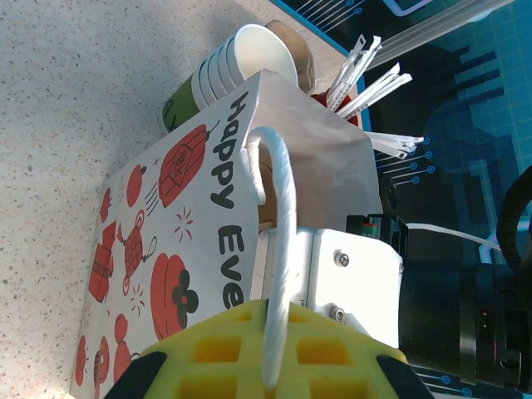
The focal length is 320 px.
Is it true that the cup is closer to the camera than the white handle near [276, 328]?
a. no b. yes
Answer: a. no
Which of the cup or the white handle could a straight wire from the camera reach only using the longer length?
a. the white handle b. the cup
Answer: b. the cup
